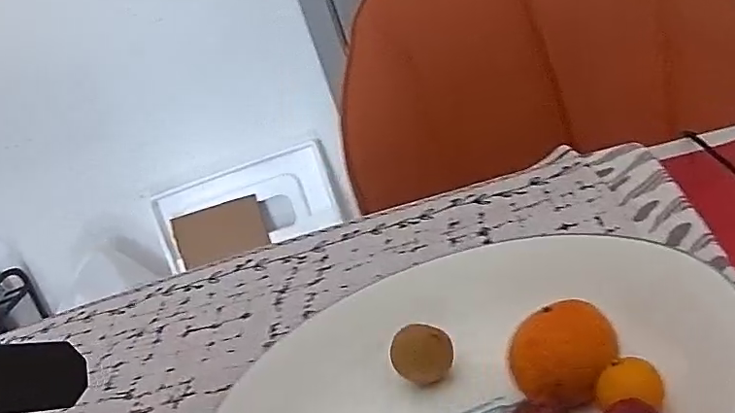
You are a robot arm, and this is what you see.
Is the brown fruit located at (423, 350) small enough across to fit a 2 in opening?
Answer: yes
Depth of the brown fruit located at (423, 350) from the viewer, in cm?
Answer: approximately 30.2 cm
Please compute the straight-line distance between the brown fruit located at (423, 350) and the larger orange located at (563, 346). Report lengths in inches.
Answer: approximately 2.6 in
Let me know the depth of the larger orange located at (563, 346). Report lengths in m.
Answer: approximately 0.257 m
